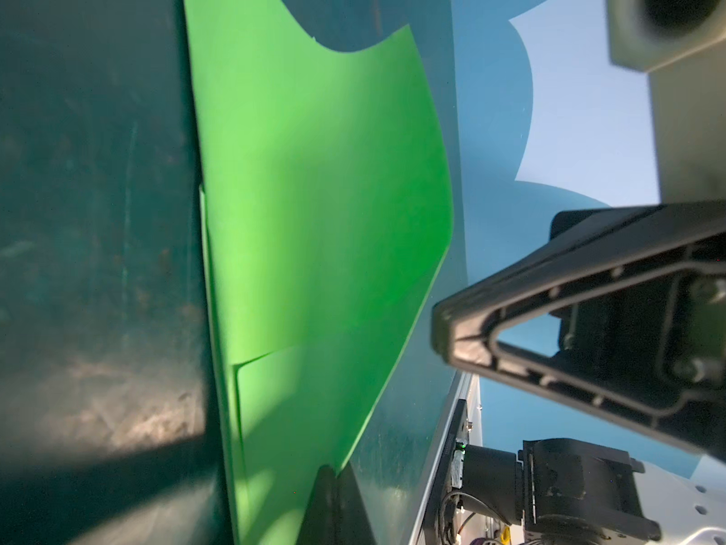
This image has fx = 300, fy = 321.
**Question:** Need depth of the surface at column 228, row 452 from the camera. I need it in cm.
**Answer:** 8.1

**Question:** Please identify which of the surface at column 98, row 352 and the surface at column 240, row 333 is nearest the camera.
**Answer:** surface at column 98, row 352

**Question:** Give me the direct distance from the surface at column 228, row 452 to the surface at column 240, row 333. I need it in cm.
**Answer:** 3.1

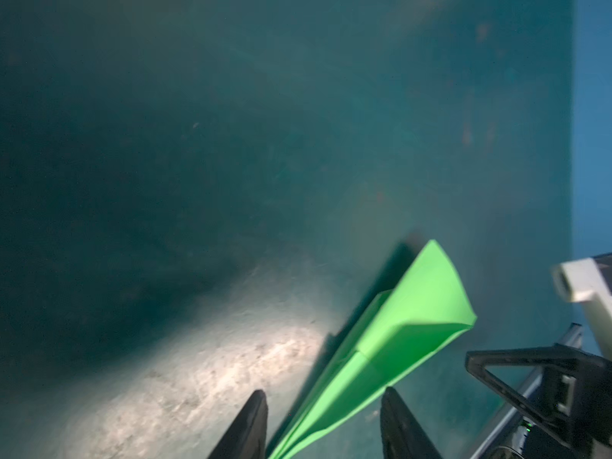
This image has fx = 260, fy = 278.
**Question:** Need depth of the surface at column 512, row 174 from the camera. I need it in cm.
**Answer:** 30.2

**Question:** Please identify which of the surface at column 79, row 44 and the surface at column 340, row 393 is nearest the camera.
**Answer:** surface at column 79, row 44

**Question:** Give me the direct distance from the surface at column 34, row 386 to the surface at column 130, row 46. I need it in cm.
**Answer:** 13.8

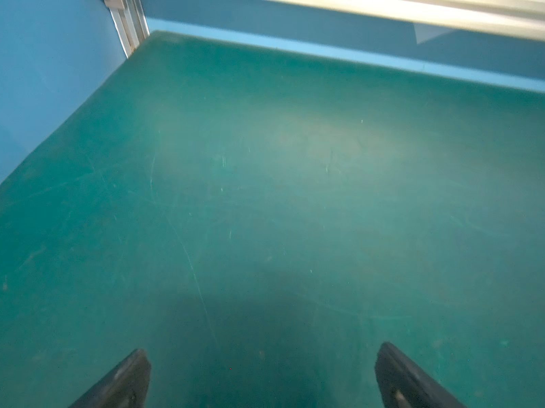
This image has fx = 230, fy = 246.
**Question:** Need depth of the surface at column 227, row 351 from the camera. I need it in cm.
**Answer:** 13.4

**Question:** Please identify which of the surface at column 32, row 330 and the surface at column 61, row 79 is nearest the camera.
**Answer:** surface at column 32, row 330

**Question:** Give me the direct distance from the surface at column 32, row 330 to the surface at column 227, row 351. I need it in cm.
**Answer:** 11.9

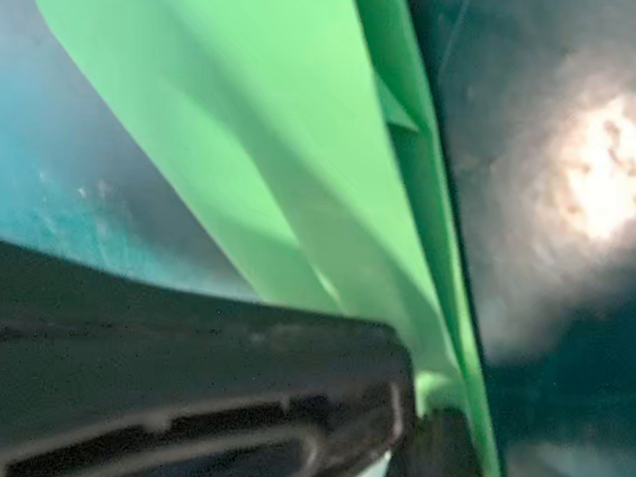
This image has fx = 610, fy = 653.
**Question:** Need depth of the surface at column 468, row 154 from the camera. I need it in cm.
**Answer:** 7.5

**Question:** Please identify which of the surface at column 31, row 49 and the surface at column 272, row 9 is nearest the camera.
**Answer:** surface at column 272, row 9

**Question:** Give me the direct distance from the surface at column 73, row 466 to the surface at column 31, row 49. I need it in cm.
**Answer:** 10.8

